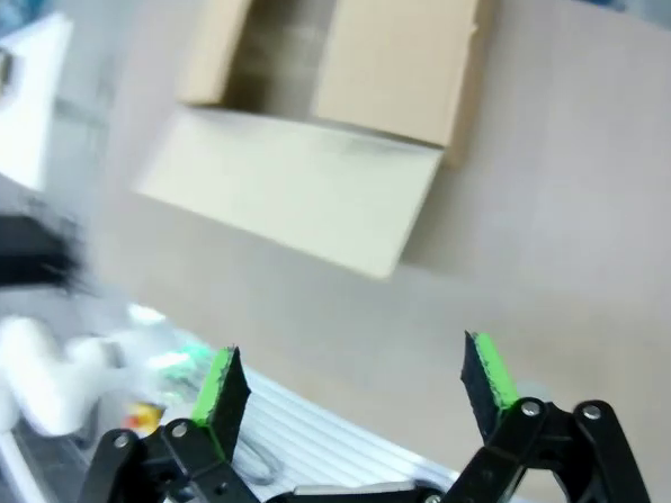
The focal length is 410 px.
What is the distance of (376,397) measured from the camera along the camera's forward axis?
1.660 feet

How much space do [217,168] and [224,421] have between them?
381 mm

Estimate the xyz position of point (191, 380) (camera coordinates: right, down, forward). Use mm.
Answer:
(-314, 282, 832)

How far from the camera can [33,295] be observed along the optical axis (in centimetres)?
289.9

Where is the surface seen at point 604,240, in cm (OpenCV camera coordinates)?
(28.3, -1.3, 37.0)

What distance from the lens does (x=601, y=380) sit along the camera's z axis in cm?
36.9

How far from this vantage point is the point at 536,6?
38.7 cm

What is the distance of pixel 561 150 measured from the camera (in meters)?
0.389

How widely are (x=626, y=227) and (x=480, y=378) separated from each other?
0.355 meters

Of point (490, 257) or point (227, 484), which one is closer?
point (227, 484)

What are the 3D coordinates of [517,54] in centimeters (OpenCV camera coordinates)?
(20.9, -22.7, 40.4)

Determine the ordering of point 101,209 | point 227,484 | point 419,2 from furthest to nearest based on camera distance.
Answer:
point 101,209 → point 419,2 → point 227,484

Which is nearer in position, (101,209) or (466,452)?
(466,452)

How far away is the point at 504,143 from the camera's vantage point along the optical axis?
420 mm

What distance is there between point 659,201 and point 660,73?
5.87 inches

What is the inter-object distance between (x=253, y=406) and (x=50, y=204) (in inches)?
110.04

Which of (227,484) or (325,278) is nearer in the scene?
(227,484)

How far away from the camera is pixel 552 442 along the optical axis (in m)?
0.090

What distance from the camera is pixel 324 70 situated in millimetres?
360

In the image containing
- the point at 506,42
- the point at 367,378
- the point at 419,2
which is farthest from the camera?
the point at 367,378

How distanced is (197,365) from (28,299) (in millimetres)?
3272

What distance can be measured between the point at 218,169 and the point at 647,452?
0.601 m

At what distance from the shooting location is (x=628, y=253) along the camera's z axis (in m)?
0.356
